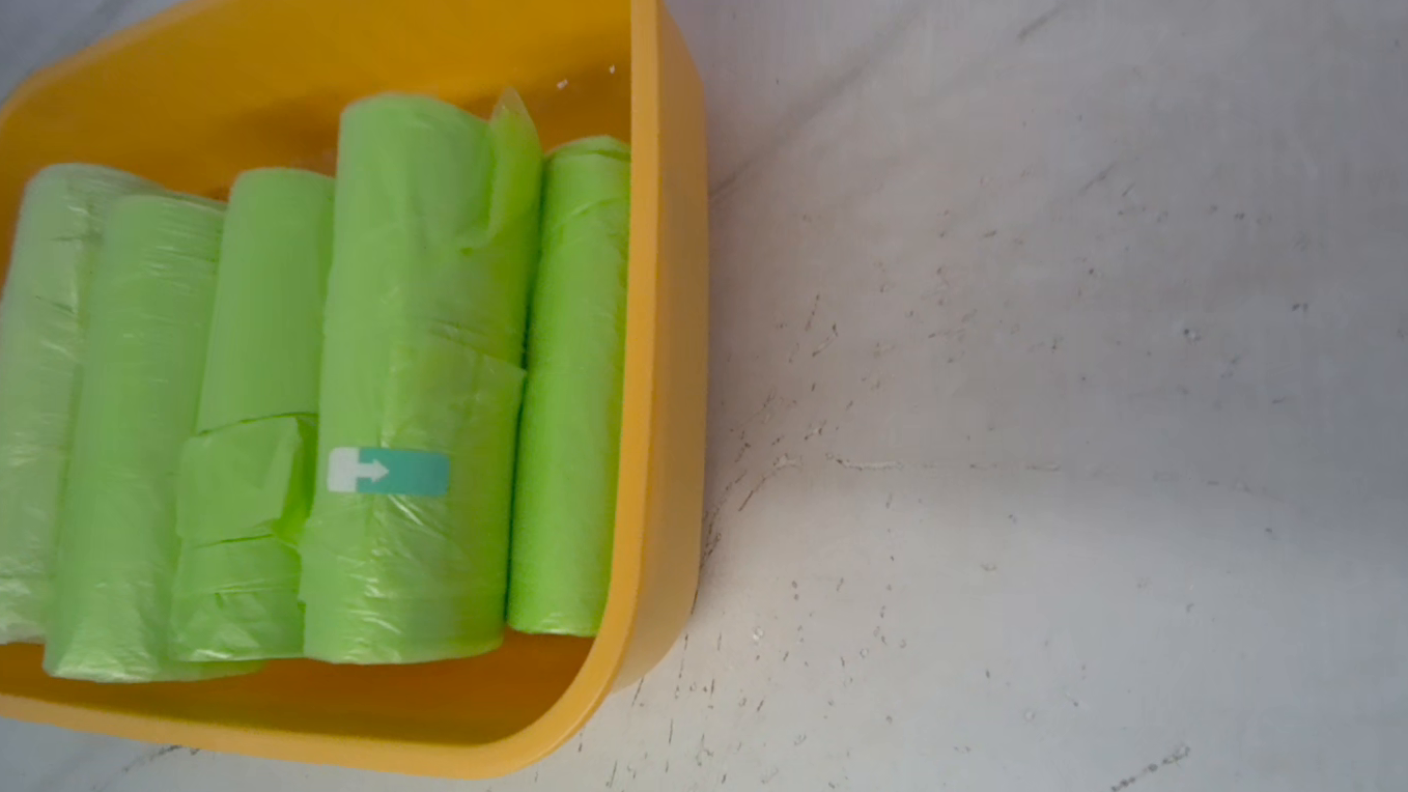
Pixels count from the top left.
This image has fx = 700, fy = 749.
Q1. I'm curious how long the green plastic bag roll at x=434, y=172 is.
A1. 5.1 in.

